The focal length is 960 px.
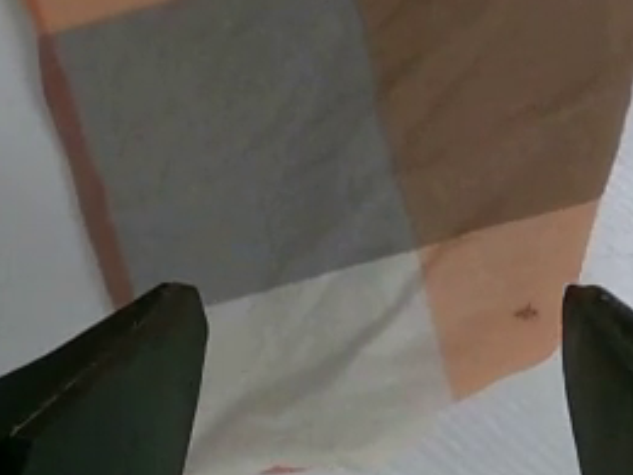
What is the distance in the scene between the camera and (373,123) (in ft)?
0.946

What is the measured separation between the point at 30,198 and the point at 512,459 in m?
0.195

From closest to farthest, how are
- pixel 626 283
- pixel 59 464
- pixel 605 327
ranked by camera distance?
pixel 59 464
pixel 605 327
pixel 626 283

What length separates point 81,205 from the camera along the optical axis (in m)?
0.330

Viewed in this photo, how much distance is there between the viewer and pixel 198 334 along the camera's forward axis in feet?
0.498

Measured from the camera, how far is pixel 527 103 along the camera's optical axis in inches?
11.29

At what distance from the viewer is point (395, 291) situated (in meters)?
0.291

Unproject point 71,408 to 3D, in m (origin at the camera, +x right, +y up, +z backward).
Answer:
(-0.024, -0.017, -0.098)

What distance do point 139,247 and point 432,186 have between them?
10.1 centimetres

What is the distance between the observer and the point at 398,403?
297mm

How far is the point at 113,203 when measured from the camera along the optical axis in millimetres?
323

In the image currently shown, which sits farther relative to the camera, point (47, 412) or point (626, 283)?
point (626, 283)

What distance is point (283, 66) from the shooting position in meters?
0.295

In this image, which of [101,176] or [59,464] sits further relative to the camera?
[101,176]

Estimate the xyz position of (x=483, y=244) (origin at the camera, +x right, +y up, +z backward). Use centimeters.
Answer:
(5.1, -0.2, -28.6)

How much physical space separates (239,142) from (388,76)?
0.052 meters

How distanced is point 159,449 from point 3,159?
23.4cm

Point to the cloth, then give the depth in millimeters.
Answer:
(337, 15), 288 millimeters
